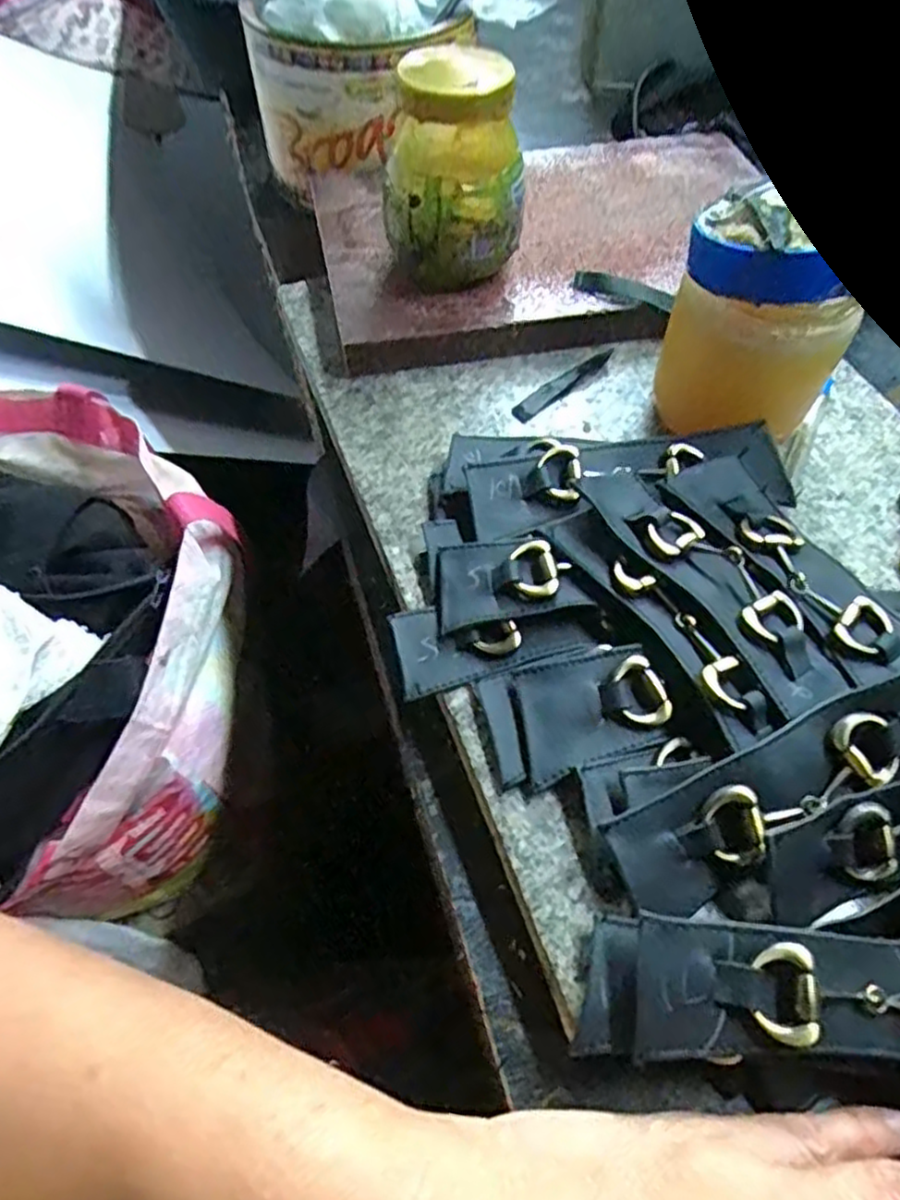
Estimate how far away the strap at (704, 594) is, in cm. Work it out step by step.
Edges: (620, 472), (817, 704)
Physical size: about 11.6 cm
Size in the image = sqrt((817 - 620)^2 + (704 - 472)^2) = 304 px
Focal length: about 730 px
Depth = focal length * physical size / size in the image = 730 * 11.6 / 304 = 27.9 cm
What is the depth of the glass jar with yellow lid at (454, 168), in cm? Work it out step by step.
Edges: (454, 44), (454, 292)
Physical size: about 12.3 cm
Size in the image = 292 - 44 = 248 px
Depth = focal length * physical size / size in the image = 730 * 12.3 / 248 = 36.2 cm
